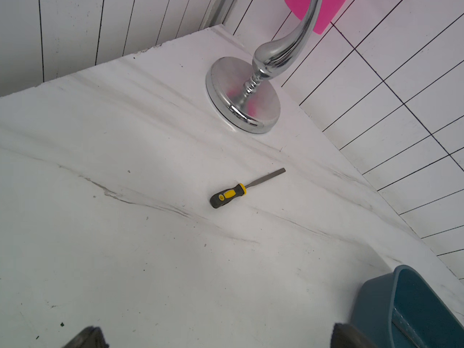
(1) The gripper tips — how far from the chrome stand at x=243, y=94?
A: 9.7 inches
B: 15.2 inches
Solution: B
